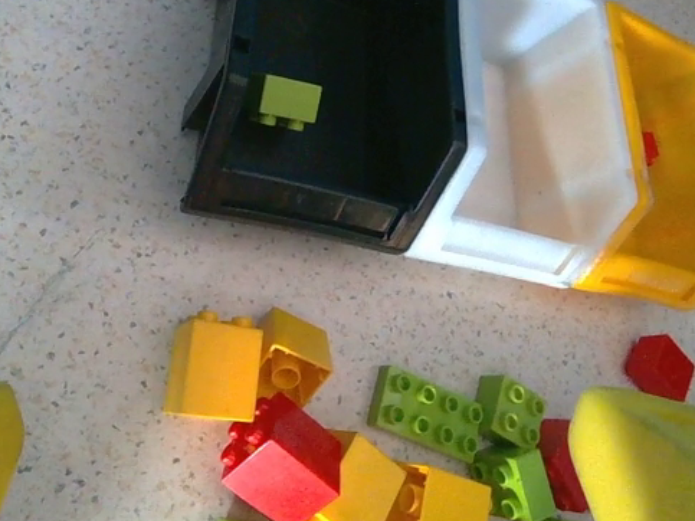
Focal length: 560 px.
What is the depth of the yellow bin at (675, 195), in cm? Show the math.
Actual span ≈ 18.1 cm
Edges: (656, 301), (686, 43)
Span in the image = √((686 − 656)² + (301 − 43)²) = 260 px
Distance from the camera = focal length × actual span / span in the image = 560 × 18.1 / 260 = 39.0 cm
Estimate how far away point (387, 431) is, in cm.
28.3
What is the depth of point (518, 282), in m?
0.361
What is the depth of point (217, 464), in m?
0.250
